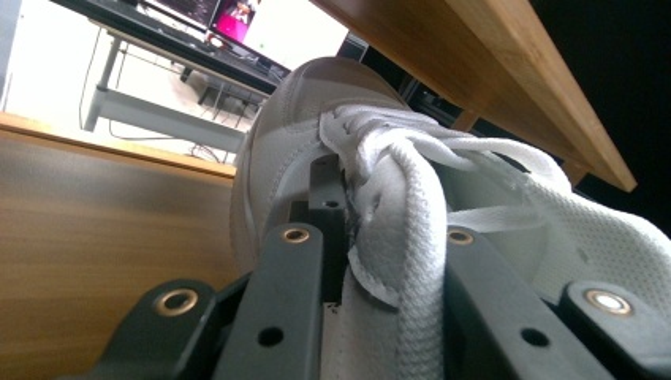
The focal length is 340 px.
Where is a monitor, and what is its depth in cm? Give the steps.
Location: (282, 29)
Opposite edges: (220, 34), (345, 34)
Size in the image = 345 - 220 = 125 px
Physical size ≈ 61.0 cm
Distance = focal length · physical size / size in the image = 340 · 61.0 / 125 = 165.9 cm
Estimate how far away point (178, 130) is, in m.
1.77
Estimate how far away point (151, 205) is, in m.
0.24
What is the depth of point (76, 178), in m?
0.22
